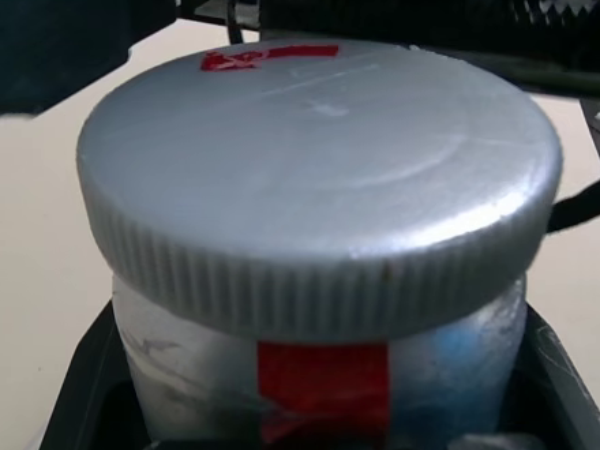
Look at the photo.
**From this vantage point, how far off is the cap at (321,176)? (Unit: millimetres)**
around 63 millimeters

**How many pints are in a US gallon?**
Eight pints

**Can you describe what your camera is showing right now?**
A container with a ridged, silver-grey lid fills most of the view, with red tape or a red mark on its front and another patch of red on top of the lid. Dark mechanical parts surround it at the top and lower sides. The background is a plain, pale surface.

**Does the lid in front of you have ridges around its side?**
Yes, it does.

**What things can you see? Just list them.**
Container, lid, red strips, black mechanical parts, dark cable, pale background

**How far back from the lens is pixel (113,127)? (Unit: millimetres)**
around 71 millimeters

